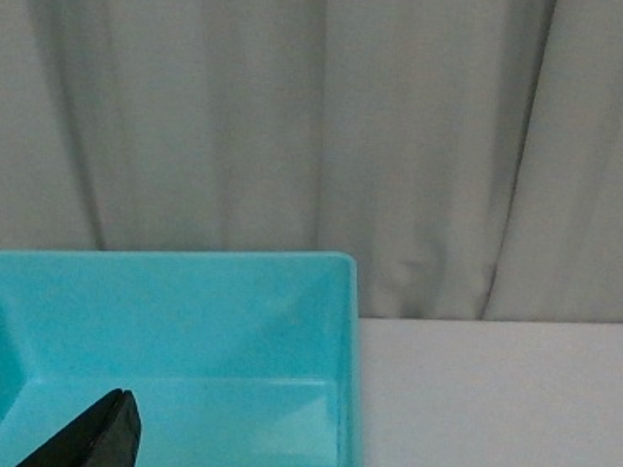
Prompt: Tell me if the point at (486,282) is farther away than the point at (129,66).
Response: Yes.

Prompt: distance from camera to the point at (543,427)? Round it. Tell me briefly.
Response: Roughly 0.43m from the viewpoint.

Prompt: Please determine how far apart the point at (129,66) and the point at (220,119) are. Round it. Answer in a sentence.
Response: It's about 0.06m.

